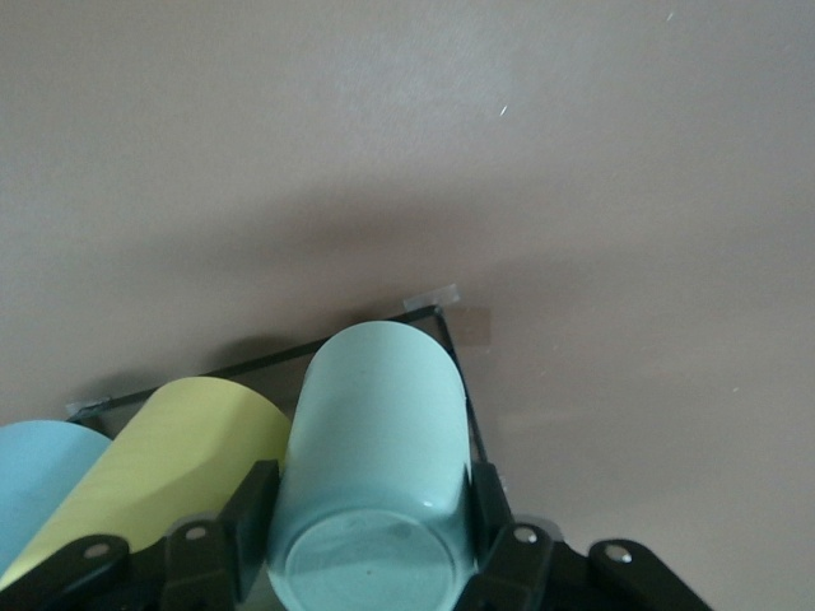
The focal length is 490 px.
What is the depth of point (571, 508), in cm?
32.0
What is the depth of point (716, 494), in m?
0.321
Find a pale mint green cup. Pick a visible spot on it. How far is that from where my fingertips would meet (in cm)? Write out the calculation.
Where the fingertips would meet: pixel (378, 486), depth ~ 16.4 cm
Pale mint green cup: pixel (369, 535), depth ~ 12.8 cm
Forward = object depth - fingertip depth = 12.8 - 16.4 = -3.6 cm
Right of the fingertips ~ 0.0 cm
Down from the fingertips ~ 0.0 cm
Straight-line distance = sqrt(forward**2 + right**2 + down**2) = sqrt((-3.6)**2 + 0.0**2 + 0.0**2) = 3.6 cm
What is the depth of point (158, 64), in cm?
23.4
